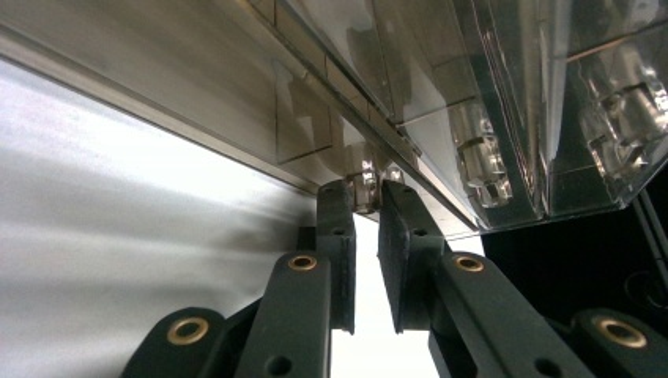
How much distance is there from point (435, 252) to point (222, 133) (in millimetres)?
55

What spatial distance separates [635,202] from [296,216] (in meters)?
1.038

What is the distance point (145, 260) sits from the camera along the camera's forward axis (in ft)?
0.202

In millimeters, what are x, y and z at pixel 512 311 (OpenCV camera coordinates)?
(29, 19, 54)

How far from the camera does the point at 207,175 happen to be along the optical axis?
3.09 inches

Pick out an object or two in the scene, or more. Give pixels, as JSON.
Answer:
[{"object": "clear knob", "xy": [363, 183]}]

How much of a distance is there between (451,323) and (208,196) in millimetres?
58

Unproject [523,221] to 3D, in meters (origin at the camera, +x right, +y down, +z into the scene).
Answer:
(0.099, 0.017, 0.178)

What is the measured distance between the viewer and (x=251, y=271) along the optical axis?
84mm

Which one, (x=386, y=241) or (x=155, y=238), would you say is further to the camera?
(x=386, y=241)

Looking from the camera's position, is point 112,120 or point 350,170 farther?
point 350,170

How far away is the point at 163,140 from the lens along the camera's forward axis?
7.0cm

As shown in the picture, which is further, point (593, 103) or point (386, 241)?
point (386, 241)

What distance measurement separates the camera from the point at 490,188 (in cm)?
9.0

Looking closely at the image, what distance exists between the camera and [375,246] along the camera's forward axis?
0.145 meters

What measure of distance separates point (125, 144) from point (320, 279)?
0.144 ft

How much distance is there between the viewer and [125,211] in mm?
60

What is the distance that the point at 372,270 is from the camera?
13.5cm
